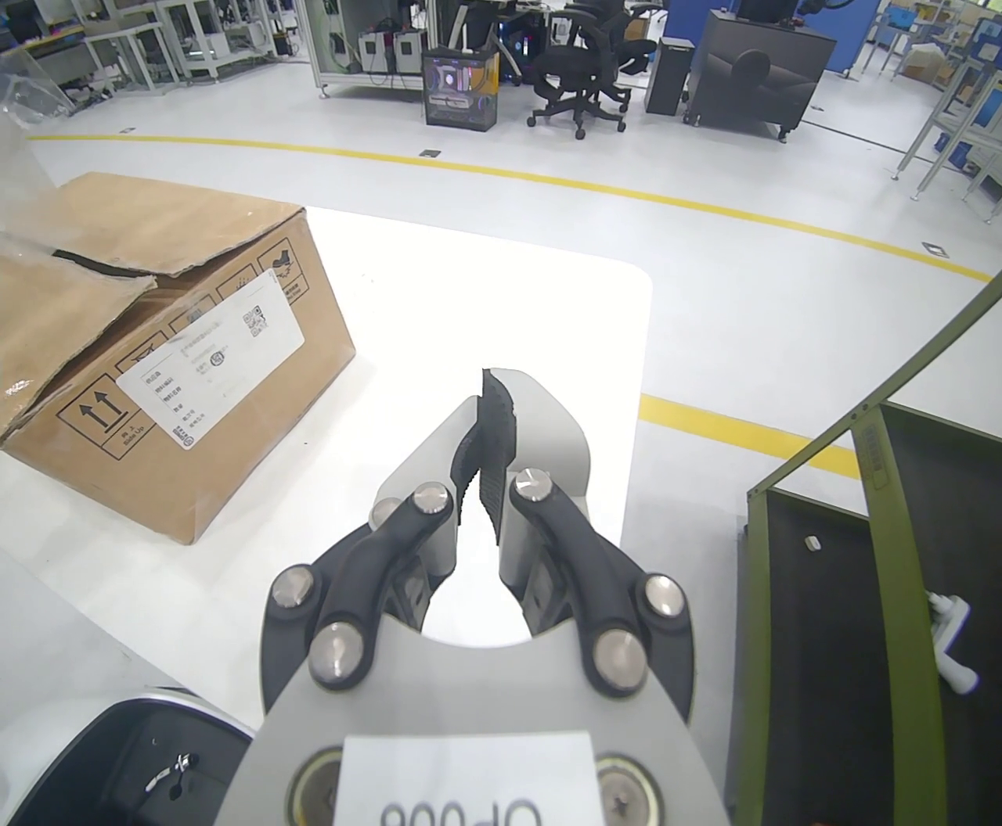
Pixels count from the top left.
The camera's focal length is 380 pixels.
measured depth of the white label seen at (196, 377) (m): 0.263
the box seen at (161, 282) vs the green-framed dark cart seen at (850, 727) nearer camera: box
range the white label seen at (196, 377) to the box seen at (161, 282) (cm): 6.6
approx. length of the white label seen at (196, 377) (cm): 12.8
